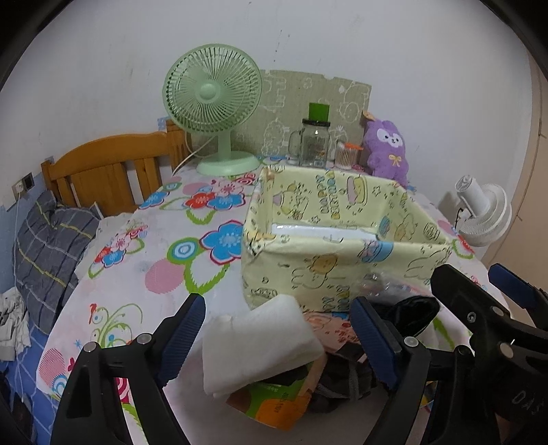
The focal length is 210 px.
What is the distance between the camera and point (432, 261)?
155mm

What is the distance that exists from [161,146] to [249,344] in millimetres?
670

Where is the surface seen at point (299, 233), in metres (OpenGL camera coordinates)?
(0.033, 0.007, -0.292)

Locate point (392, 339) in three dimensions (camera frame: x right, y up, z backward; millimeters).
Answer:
(46, -40, -68)

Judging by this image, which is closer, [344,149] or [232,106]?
[232,106]

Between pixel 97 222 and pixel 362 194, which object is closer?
pixel 362 194

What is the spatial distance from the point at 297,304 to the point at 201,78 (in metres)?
0.43

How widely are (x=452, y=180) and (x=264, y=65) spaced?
0.84 m

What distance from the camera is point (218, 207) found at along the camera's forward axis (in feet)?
1.20

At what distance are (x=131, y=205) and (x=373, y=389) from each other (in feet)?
3.07

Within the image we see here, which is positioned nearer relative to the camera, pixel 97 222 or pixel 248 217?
pixel 248 217

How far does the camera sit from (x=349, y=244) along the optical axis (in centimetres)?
14.5

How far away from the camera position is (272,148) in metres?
0.62

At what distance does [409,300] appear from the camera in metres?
0.12

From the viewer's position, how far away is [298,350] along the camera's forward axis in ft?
0.38

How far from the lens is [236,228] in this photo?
31.9 centimetres

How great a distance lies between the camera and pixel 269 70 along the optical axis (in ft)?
1.53
